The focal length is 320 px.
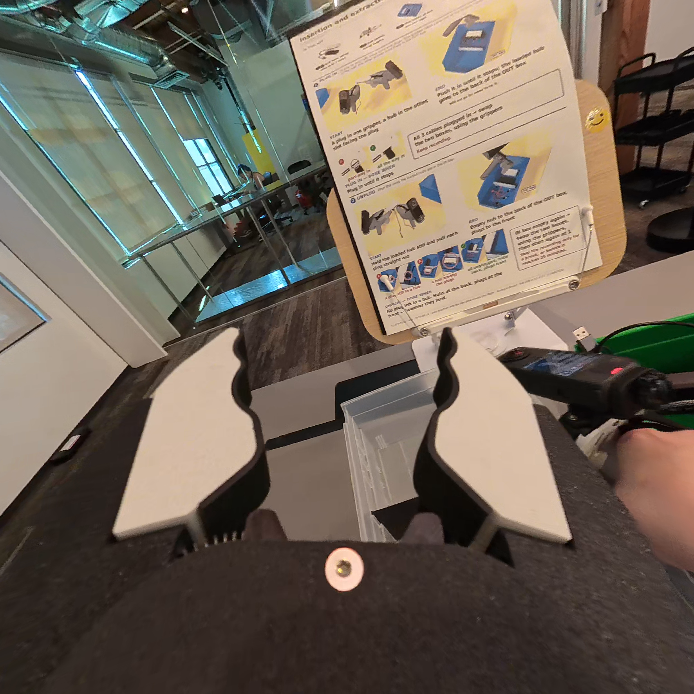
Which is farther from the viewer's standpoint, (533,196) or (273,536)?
(533,196)

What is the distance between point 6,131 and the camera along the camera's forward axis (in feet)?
7.787

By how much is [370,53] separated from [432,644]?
0.532 m

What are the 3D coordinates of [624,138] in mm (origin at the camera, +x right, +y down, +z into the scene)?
(1691, -1263, 1928)

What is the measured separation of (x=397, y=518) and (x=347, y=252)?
0.327 meters

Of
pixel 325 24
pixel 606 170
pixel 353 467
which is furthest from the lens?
pixel 325 24

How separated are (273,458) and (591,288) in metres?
0.647

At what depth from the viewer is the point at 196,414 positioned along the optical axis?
0.267 ft

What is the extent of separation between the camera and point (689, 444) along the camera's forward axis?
7.64 inches

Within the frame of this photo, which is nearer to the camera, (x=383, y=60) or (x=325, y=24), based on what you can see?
(x=383, y=60)

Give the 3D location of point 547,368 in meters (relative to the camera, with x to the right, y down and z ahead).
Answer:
(0.160, 0.018, 0.252)

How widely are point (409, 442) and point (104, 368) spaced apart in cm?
336.3

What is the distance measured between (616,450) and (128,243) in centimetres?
472.3

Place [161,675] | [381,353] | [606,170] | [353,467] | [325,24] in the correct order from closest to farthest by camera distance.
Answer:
[161,675] → [353,467] → [606,170] → [325,24] → [381,353]

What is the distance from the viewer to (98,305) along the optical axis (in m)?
2.766

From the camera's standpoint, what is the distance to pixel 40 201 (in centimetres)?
256.6

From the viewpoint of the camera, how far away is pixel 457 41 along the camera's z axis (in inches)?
14.37

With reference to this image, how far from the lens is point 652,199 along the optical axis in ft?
6.349

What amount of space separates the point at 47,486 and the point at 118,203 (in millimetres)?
3312

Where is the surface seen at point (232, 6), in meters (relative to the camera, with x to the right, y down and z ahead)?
(-1.624, -4.792, 4.493)

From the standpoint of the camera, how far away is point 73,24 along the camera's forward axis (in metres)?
2.964

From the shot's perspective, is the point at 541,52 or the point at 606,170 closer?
the point at 541,52

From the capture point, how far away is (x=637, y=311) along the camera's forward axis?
19.73 inches
